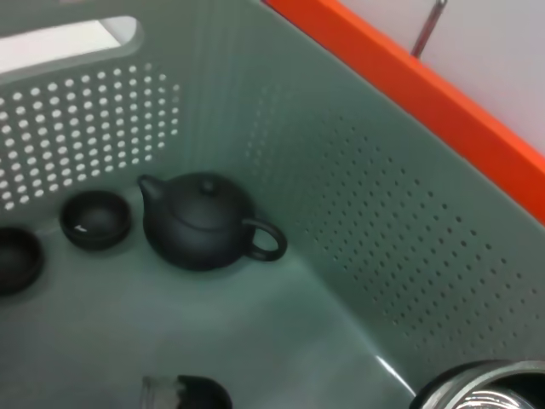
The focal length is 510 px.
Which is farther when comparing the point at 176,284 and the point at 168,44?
the point at 176,284

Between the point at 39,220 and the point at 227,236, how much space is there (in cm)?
12.9

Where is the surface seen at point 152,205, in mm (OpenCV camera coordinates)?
(-85, 0, 350)

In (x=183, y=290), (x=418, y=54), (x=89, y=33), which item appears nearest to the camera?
(x=418, y=54)

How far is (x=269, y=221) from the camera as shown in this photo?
1.208 feet

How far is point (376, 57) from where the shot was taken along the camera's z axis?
0.892 ft

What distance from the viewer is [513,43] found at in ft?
0.799

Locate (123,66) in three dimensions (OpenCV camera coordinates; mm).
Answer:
(-91, -83, 306)

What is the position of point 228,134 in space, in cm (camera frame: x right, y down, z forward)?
(-3.7, -5.4, 38.6)

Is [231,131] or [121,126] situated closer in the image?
[121,126]

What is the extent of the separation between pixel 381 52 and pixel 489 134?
0.068 metres

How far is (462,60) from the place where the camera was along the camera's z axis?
0.865ft

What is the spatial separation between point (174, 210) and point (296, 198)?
8.6cm

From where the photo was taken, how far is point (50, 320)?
326 mm

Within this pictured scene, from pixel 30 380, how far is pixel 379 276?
220 mm

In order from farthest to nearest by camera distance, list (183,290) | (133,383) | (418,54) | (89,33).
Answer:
(89,33)
(183,290)
(133,383)
(418,54)

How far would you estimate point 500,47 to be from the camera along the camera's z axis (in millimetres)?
248

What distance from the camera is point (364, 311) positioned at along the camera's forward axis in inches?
14.31

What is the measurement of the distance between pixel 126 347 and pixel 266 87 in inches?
7.41

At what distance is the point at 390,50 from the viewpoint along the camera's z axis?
26.6 centimetres

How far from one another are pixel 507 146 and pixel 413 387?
182mm

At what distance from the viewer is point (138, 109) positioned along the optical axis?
1.102ft
